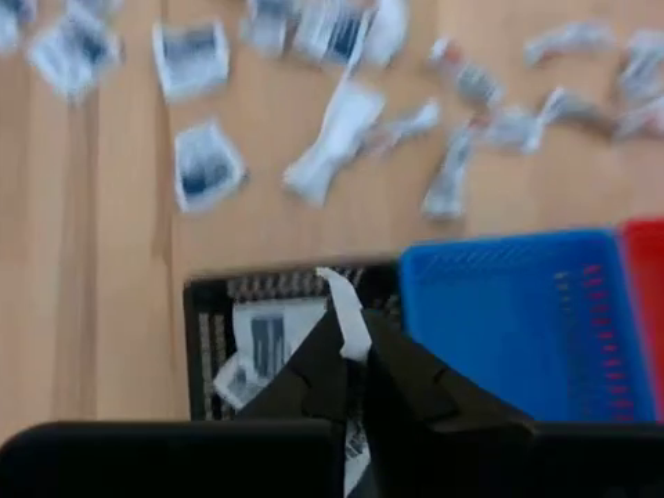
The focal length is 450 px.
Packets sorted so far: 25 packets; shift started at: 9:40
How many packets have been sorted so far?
25 packets
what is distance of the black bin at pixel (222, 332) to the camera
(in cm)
about 24.4 cm
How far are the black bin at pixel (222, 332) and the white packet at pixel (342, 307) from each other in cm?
about 15.7 cm
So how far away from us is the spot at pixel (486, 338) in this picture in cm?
about 27.5 cm
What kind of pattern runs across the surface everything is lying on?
Wood grain in light strips
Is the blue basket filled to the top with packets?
No, the part of the blue basket in view looks empty.
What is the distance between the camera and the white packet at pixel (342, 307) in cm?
about 10.4 cm
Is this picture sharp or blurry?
It is quite blurry, especially the small items scattered on the surface.
